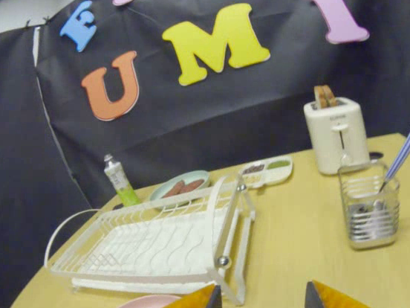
Quick one: depth of the white toaster seen at [336, 131]? Reply in plain English.
The depth is 18.0 in.
Find the difference in distance from the camera, the green tube seen at [119, 180] versus the white dish rack seen at [154, 247]. Reply in plain English.
Close to 11.1 in.
How far is the spot at pixel [275, 128] from where the picture was taken? Reply in plain English.
I'd say 32.7 in.
Tell me the depth offset from the divided tray seen at [267, 171] to the small green dish seen at [181, 185]. Reply in plain English.
Approximately 5.2 in.
Is the spot at pixel [141, 282] nearer to the camera than the spot at pixel [119, 120], or the other way round? Reply in plain English.
The nearer one is the spot at pixel [141, 282].
How far would I have to move to get from the white dish rack seen at [154, 247] to the small green dish seen at [181, 185] in a straight line? Reply in plain English.
Straight line: 13.3 in.
How much greater is the camera distance to the spot at pixel [408, 66] than to the spot at pixel [329, 139]? Reply in plain English.
Close to 4.2 in.
Could you estimate how much farther the spot at pixel [106, 77] is from the camera than the spot at pixel [220, 19]? Reply in plain English.
About 7.4 in further away.
